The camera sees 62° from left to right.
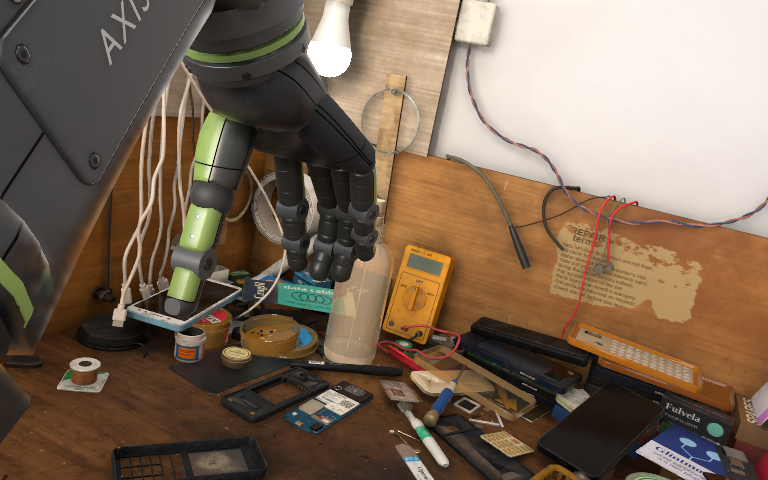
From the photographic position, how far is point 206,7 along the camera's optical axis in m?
0.210

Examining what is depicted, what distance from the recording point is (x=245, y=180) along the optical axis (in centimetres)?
96.5

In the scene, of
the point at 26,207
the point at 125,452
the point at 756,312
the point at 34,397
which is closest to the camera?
the point at 26,207

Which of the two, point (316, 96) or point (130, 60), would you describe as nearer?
point (130, 60)

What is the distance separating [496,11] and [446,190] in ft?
0.796

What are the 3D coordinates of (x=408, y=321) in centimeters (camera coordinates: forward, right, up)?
(88.4, 3.4, -11.3)

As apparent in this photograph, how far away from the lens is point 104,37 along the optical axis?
15.7 centimetres

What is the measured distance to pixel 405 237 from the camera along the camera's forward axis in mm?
920

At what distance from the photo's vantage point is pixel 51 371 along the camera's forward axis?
0.639 meters

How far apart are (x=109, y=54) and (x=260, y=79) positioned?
12.6cm

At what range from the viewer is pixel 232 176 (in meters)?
0.328

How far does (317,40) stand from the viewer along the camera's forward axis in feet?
2.726

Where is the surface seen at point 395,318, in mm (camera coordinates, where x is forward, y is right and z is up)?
(891, 16, -110)

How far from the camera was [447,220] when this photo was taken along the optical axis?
889 mm

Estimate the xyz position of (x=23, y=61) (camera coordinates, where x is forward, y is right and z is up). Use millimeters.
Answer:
(131, -74, 37)

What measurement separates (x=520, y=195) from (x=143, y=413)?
523 mm

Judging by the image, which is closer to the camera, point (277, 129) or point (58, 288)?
point (58, 288)

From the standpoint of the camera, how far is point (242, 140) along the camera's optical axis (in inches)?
12.96

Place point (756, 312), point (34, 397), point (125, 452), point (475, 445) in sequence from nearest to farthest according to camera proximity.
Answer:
point (125, 452), point (34, 397), point (475, 445), point (756, 312)

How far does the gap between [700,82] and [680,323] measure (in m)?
0.292

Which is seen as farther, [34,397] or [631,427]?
[631,427]

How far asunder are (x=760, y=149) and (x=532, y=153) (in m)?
0.264

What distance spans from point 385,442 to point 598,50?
54.1 cm
